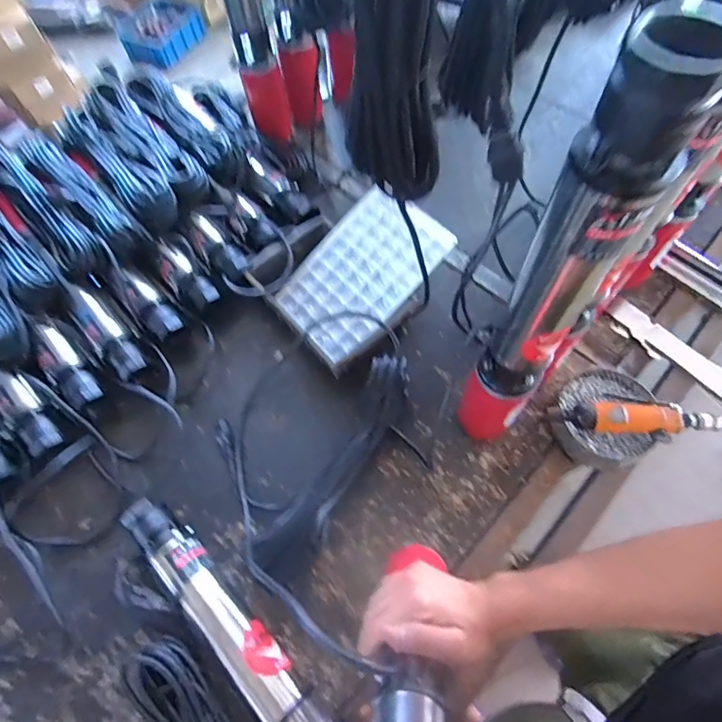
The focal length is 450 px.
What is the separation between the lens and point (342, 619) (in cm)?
57.6

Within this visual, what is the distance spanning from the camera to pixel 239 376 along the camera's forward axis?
2.429ft

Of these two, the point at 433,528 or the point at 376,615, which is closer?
the point at 376,615

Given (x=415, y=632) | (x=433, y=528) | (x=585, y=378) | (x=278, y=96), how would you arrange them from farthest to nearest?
(x=278, y=96) > (x=585, y=378) > (x=433, y=528) > (x=415, y=632)

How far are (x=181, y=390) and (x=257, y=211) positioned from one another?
0.35m

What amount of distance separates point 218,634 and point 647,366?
743 millimetres

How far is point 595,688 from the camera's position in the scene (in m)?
0.51

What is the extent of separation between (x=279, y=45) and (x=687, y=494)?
103.4cm

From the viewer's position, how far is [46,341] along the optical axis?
2.326ft

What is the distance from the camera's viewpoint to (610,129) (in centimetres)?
25.0

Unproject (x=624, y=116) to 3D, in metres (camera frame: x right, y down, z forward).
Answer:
(0.140, -0.130, 0.239)

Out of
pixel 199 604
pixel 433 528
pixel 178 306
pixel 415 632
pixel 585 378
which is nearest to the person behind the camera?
pixel 415 632

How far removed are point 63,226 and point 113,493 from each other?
0.46m

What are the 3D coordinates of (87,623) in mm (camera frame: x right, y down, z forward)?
(-357, 343, 587)

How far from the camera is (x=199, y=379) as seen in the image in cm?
73.7

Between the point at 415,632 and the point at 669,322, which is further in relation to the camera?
the point at 669,322

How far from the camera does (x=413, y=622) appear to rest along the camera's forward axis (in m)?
0.41

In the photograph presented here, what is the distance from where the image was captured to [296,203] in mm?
816

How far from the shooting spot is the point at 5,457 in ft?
2.12

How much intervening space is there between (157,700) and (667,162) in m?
0.68

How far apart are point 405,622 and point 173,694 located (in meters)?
0.30

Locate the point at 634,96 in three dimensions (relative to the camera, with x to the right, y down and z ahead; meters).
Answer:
(0.140, -0.135, 0.229)
